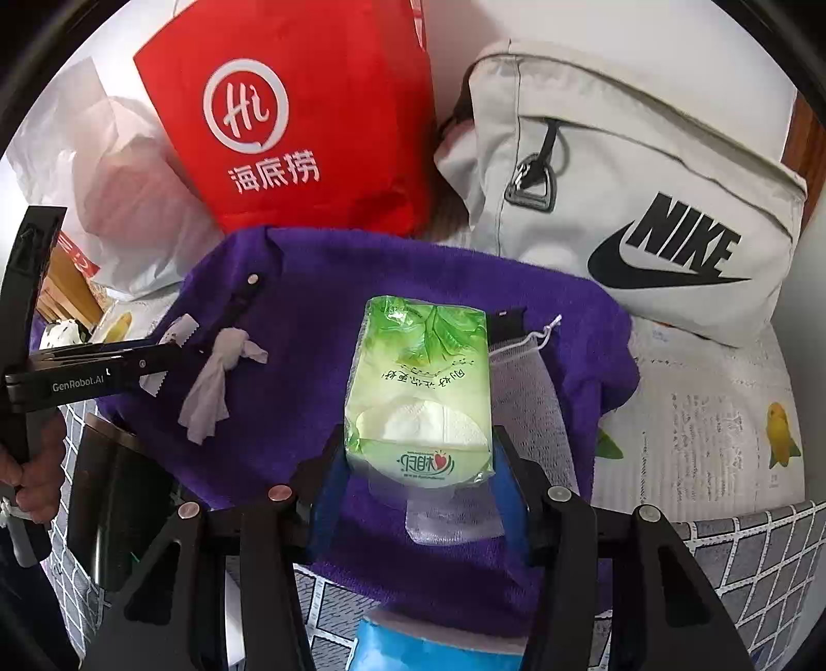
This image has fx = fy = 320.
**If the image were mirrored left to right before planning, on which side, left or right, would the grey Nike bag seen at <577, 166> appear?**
left

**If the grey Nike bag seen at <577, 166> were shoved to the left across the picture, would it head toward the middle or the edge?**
the middle

